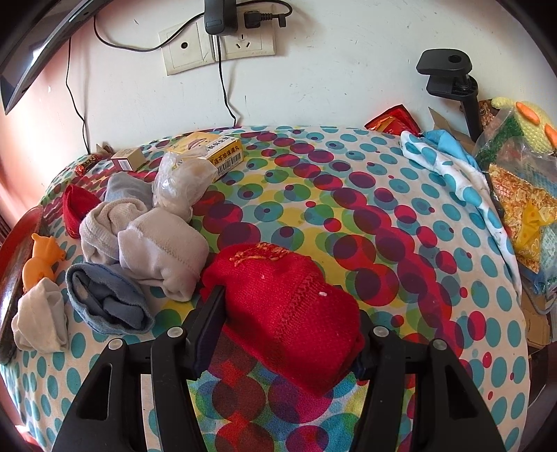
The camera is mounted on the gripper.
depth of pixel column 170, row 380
4.9 cm.
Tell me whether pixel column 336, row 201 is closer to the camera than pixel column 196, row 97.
Yes.
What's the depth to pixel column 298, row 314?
8.0 cm.
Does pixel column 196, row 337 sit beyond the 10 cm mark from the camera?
No.
